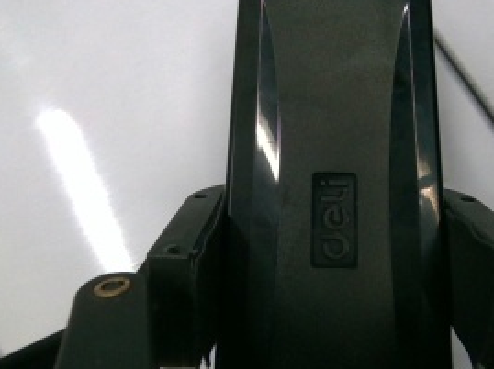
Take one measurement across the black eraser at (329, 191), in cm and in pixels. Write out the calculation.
Actual span ≈ 4.1 cm
Edge pixels: (228, 191), (439, 191)
Span in pixels = 439 - 228 = 211 px
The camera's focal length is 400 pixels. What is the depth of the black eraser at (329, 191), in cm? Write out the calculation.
Depth = focal length × actual span / span in pixels = 400 × 4.1 / 211 = 7.8 cm
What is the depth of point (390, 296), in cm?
7.2
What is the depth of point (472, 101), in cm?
12.5
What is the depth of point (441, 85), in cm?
12.6
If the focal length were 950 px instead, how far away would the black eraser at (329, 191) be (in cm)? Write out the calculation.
Depth = focal length × actual span / span in pixels = 950 × 4.1 / 211 = 18.5 cm
